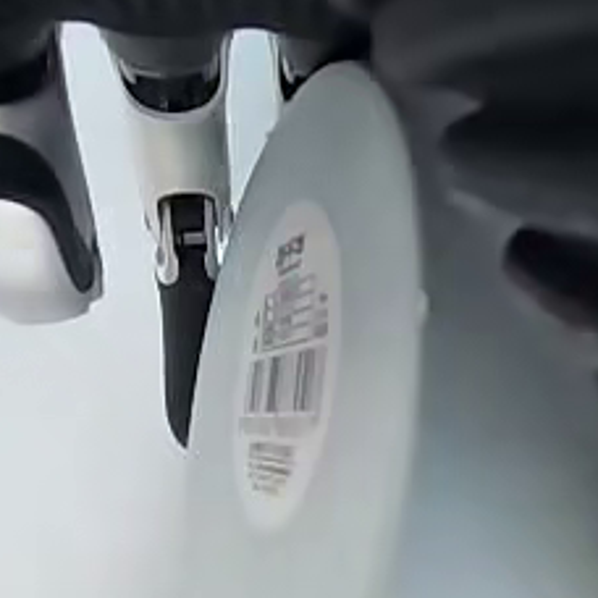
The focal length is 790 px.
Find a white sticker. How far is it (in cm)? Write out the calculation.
Pixel: (284, 402)
Endpoints: (264, 528), (312, 202)
Span in the image = √((312 − 264)² + (528 − 202)²) = 330 px
Real span ≈ 3.9 cm
Depth = focal length × real span / span in the image = 790 × 3.9 / 330 = 9.3 cm
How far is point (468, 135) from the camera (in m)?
0.061
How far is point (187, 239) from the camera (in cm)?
16.2
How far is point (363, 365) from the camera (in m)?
0.079
